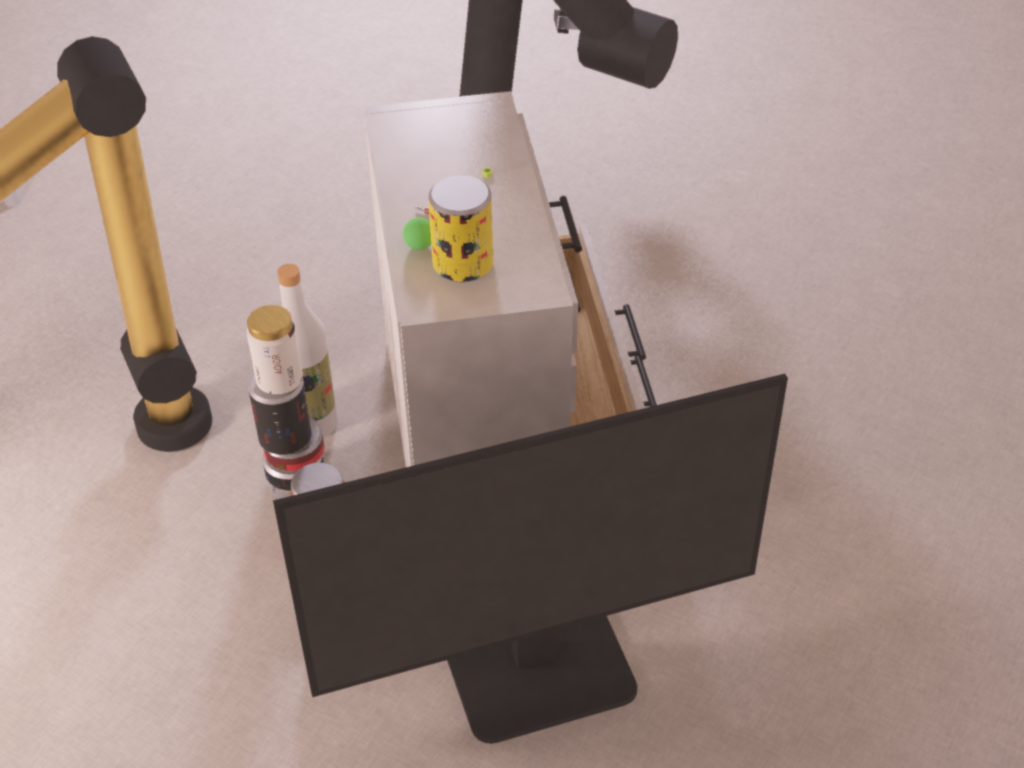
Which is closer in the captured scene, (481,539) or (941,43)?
(481,539)

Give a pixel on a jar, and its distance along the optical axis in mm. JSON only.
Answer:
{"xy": [274, 349], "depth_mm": 1895}

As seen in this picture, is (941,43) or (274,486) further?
(941,43)

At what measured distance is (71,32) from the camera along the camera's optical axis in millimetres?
2996

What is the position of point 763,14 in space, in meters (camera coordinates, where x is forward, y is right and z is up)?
(3.008, 0.513, 0.754)

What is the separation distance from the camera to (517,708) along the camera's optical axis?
1.853 metres

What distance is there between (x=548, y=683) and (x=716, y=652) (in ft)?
0.742

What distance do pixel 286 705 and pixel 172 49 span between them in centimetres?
157.1

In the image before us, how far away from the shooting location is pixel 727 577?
1.884 meters

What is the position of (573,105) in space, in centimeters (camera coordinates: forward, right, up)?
(279.1, 11.7, 52.8)

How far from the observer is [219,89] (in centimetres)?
284.5

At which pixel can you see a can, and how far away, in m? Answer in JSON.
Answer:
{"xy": [280, 419], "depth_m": 1.976}

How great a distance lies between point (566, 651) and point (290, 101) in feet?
4.453

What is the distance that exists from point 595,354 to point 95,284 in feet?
2.887

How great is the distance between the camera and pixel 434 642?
1.780 m

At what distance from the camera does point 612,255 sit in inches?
97.73

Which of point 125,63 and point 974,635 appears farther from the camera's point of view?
point 974,635

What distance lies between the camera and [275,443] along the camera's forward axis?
2010 mm

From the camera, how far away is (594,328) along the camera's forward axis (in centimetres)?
214.1
